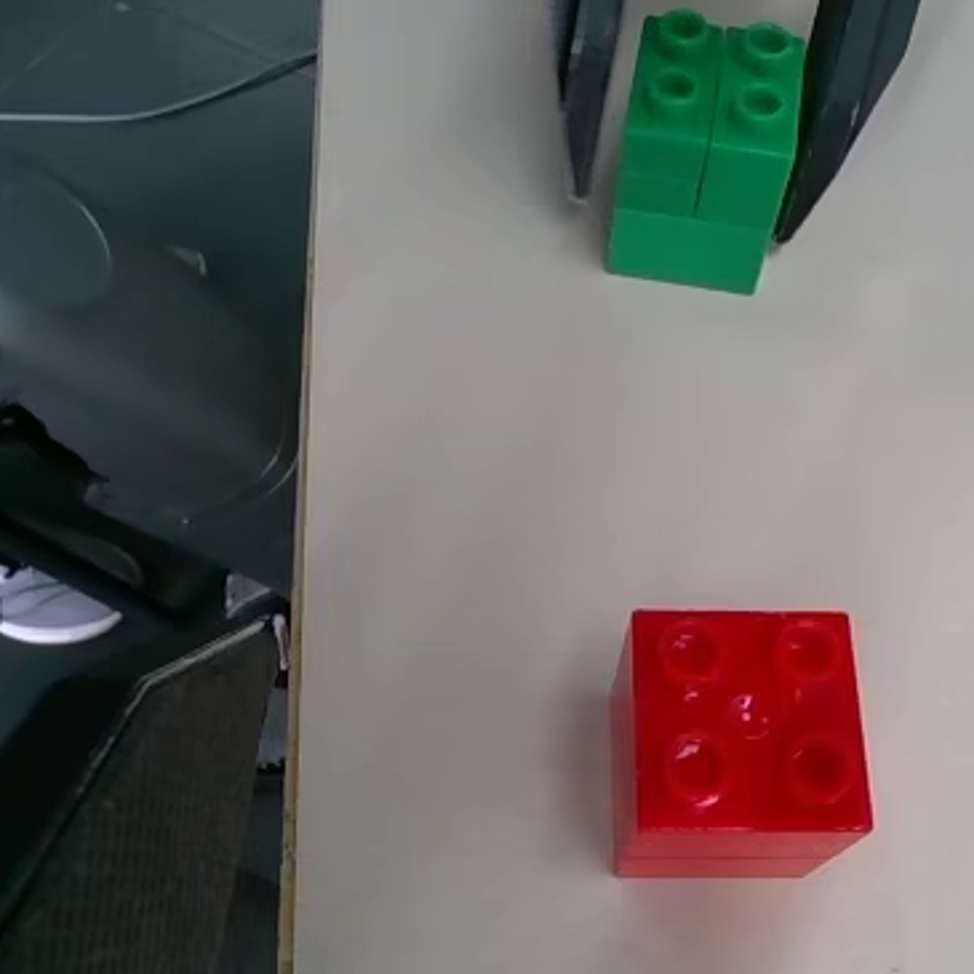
Operator: Can you estimate how long the green cube seen at [751, 150] is in centimetres? Just the number.
Robot: 3.4
Operator: What's the camera's distance to the green cube seen at [751, 150] in centimetres? Just the number.
Robot: 18.1
Operator: I'm about to grab the green cube seen at [751, 150]. How wide is it in centimetres? Just the number.
Robot: 1.4
